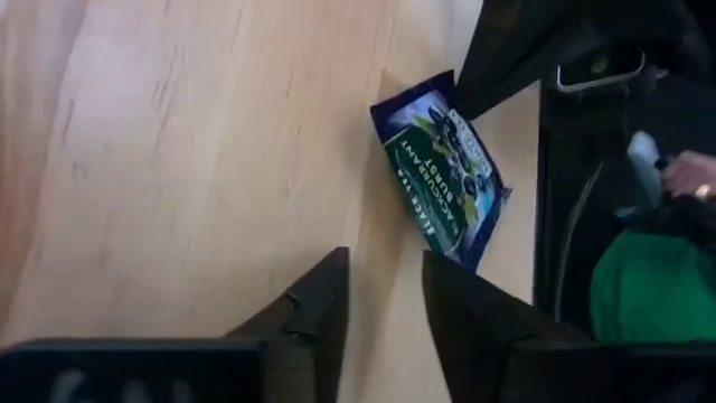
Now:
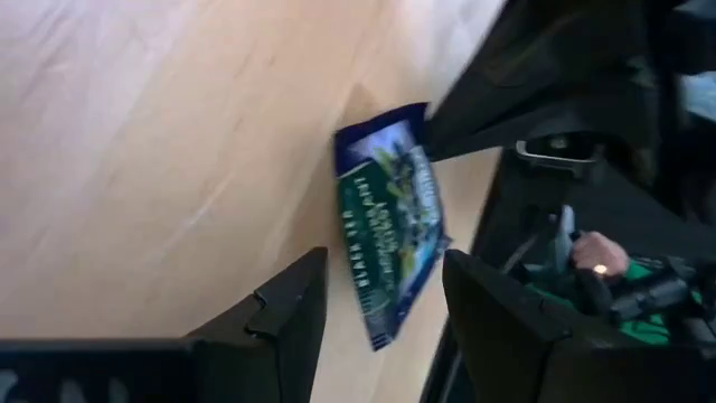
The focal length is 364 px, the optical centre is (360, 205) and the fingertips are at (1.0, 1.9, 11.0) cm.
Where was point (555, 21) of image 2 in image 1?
out of view
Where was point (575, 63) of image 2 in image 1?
out of view
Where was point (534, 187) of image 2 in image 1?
[582, 119]
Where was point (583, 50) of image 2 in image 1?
out of view
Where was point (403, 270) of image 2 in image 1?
[466, 217]
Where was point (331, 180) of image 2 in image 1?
[382, 148]
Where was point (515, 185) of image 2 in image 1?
[564, 122]
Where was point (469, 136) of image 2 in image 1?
[497, 85]
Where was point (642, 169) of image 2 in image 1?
[692, 58]
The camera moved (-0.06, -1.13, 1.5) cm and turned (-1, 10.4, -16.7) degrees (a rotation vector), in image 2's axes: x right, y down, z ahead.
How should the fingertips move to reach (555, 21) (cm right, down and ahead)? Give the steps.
In image 1: out of view, so can't triangulate
Depth ≈ 11.1 cm
Right of the camera = (x - centre x) · depth / focal length = (555 - 360) · 11.1 / 364 = 5.9 cm
Down from the camera = (y - centre y) · depth / focal length = (21 - 205) · 11.1 / 364 = -5.6 cm
From the fingertips = (right, down, depth) - fingertips = (5.9, -5.6, 11.1) - (1.0, 1.9, 11.0) = (4.9, -7.5, 0.1) cm
Between the fingers? no
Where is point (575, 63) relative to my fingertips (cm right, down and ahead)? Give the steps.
In image 1: out of view, so can't triangulate
Depth ≈ 11.5 cm
Right of the camera = (x - centre x) · depth / focal length = (575 - 360) · 11.5 / 364 = 6.8 cm
Down from the camera = (y - centre y) · depth / focal length = (63 - 205) · 11.5 / 364 = -4.5 cm
From the fingertips = (right, down, depth) - fingertips = (6.8, -4.5, 11.5) - (1.0, 1.9, 11.0) = (5.8, -6.4, 0.5) cm
Between the fingers? no
